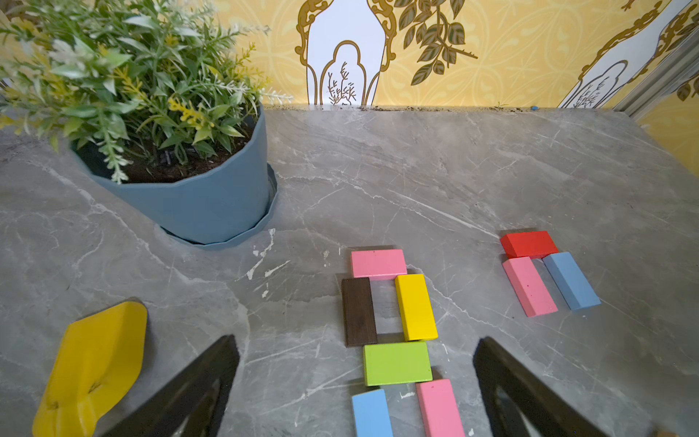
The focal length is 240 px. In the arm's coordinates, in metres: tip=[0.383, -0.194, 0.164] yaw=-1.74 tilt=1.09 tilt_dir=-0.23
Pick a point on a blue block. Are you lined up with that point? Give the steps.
Blue block: at (573, 286)
Spot straight below the gripper: (330, 375)
Gap right in the image ≈ 0.273 m
Gap up in the image ≈ 0.081 m
Image right, in the arm's axes = (cos(yaw), sin(yaw)) = (cos(-1.74), sin(-1.74)) = (-0.168, -0.986)
Image up, in the arm's axes = (-sin(yaw), cos(yaw)) = (0.986, -0.168)
Move = gap right × image right + gap up × image up = 0.273 × (-0.168, -0.986) + 0.081 × (0.986, -0.168) = (0.034, -0.283) m
New position = tip + move = (0.383, -0.194) + (0.034, -0.283) = (0.417, -0.477) m
Length of the move = √(0.034² + (-0.283)²) = 0.285 m
Lined up (within 0.02 m)? 0.285 ≥ 0.02, so no
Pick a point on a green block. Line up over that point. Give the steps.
Green block: at (397, 363)
Spot straight below the gripper: (330, 375)
Gap right in the image ≈ 0.059 m
Gap up in the image ≈ 0.008 m
Image right, in the arm's axes = (cos(yaw), sin(yaw)) = (cos(-1.74), sin(-1.74)) = (-0.168, -0.986)
Image up, in the arm's axes = (-sin(yaw), cos(yaw)) = (0.986, -0.168)
Move = gap right × image right + gap up × image up = 0.059 × (-0.168, -0.986) + 0.008 × (0.986, -0.168) = (-0.002, -0.060) m
New position = tip + move = (0.383, -0.194) + (-0.002, -0.060) = (0.381, -0.254) m
Length of the move = √((-0.002)² + (-0.060)²) = 0.060 m
Lined up before moving (within 0.02 m)? 0.060 ≥ 0.02, so no
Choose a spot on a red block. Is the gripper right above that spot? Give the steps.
Red block: at (532, 244)
Spot straight below the gripper: (330, 375)
Gap right in the image ≈ 0.247 m
Gap up in the image ≈ 0.130 m
Image right, in the arm's axes = (cos(yaw), sin(yaw)) = (cos(-1.74), sin(-1.74)) = (-0.168, -0.986)
Image up, in the arm's axes = (-sin(yaw), cos(yaw)) = (0.986, -0.168)
Move = gap right × image right + gap up × image up = 0.247 × (-0.168, -0.986) + 0.130 × (0.986, -0.168) = (0.087, -0.265) m
New position = tip + move = (0.383, -0.194) + (0.087, -0.265) = (0.470, -0.459) m
Length of the move = √(0.087² + (-0.265)²) = 0.279 m
Lined up (within 0.02 m)? 0.279 ≥ 0.02, so no
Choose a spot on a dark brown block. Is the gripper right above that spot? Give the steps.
Dark brown block: at (358, 307)
Spot straight below the gripper: (330, 375)
Gap right in the image ≈ 0.024 m
Gap up in the image ≈ 0.053 m
Image right, in the arm's axes = (cos(yaw), sin(yaw)) = (cos(-1.74), sin(-1.74)) = (-0.168, -0.986)
Image up, in the arm's axes = (-sin(yaw), cos(yaw)) = (0.986, -0.168)
Move = gap right × image right + gap up × image up = 0.024 × (-0.168, -0.986) + 0.053 × (0.986, -0.168) = (0.048, -0.033) m
New position = tip + move = (0.383, -0.194) + (0.048, -0.033) = (0.431, -0.227) m
Length of the move = √(0.048² + (-0.033)²) = 0.058 m
Lined up (within 0.02 m)? 0.058 ≥ 0.02, so no
